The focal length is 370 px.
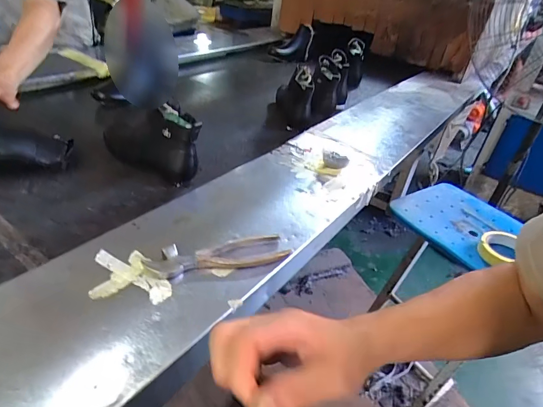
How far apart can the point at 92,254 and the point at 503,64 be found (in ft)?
6.992

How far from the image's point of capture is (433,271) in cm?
153.2

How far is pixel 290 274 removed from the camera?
548 mm

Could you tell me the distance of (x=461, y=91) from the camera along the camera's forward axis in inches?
58.41

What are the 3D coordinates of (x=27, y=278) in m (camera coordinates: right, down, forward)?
(-0.293, 0.090, 0.447)

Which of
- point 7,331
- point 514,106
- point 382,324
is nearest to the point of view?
point 382,324

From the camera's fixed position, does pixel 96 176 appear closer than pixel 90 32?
Yes

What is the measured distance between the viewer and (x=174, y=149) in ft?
2.224

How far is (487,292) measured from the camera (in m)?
0.390

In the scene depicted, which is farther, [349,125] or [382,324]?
[349,125]

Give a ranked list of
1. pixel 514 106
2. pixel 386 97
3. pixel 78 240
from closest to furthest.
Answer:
pixel 78 240 < pixel 386 97 < pixel 514 106

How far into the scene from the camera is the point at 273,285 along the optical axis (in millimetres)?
523

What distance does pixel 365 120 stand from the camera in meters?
1.033

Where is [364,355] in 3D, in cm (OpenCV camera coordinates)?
(7.7, 12.6, 31.0)

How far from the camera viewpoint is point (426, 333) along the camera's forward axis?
35.8cm

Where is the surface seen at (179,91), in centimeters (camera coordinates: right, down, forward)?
(-32.4, -39.5, 130.9)

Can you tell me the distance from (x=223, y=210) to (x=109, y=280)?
200mm

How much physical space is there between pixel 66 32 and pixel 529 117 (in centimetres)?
187.1

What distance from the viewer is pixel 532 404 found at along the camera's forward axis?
3.882 ft

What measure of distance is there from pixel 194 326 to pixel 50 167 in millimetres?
461

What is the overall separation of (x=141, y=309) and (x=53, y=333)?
0.090 meters

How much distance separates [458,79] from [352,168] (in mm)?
1032

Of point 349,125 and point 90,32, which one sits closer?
point 349,125
